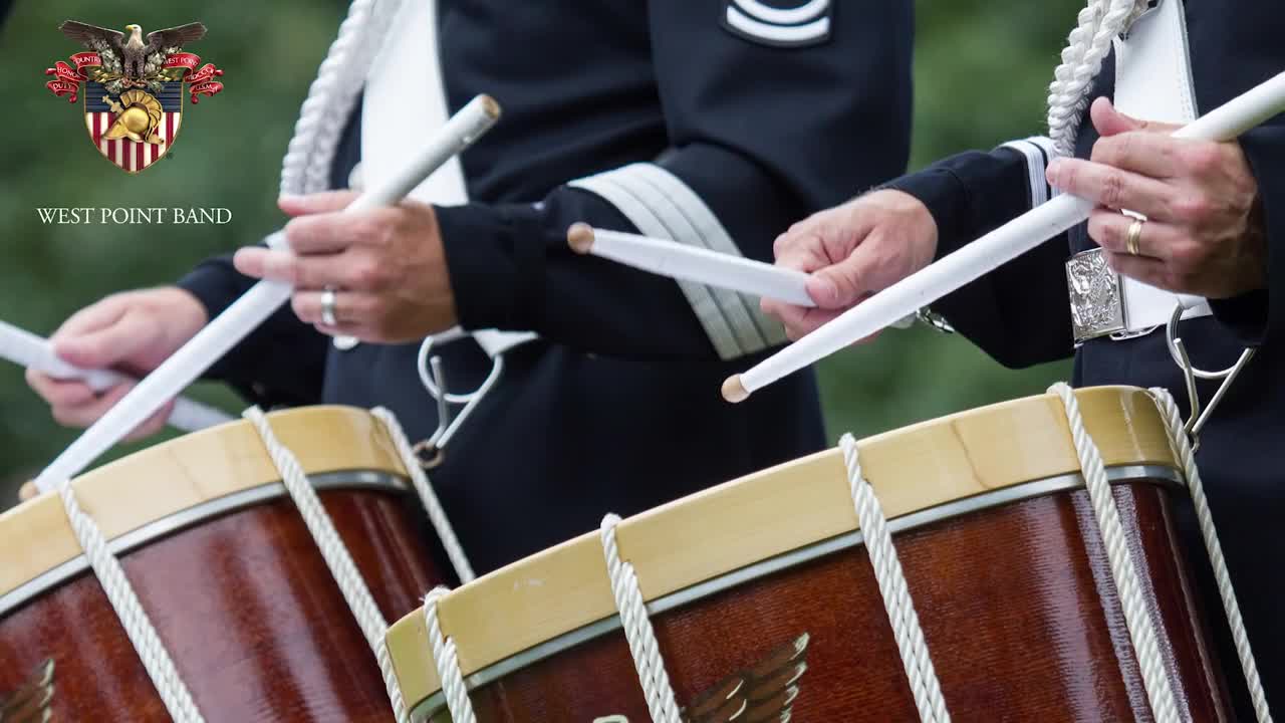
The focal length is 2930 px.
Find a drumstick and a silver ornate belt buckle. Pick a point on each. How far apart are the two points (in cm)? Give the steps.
Drumstick: pixel (252, 303), depth ≈ 200.3 cm
Silver ornate belt buckle: pixel (1093, 296), depth ≈ 180.2 cm
Offset in the image plane ≈ 54.4 cm
Depth offset = 200.3 − 180.2 = 20.1 cm
Straight-line distance = √(offset in the image plane² + depth offset²) = √(54.4² + 20.1²) = 58.0 cm
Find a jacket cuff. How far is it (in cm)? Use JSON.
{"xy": [495, 262], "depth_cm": 200.8}
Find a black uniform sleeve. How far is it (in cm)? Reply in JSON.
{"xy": [1015, 287], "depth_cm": 192.9}
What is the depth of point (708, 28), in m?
2.104
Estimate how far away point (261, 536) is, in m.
1.902
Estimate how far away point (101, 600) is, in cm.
185.7
